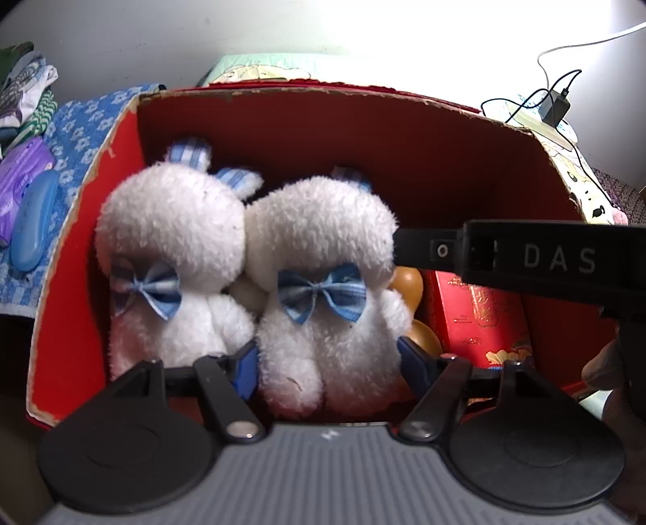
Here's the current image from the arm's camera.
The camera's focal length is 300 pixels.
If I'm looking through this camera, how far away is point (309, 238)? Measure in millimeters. ~122 millimeters.
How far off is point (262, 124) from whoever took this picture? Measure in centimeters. ~17.4 centimeters.
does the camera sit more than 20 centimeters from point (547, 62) Yes.
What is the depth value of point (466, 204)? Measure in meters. ~0.255 meters.
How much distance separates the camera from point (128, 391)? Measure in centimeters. ~7.0 centimeters.
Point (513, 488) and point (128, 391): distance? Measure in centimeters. ~10.1 centimeters.
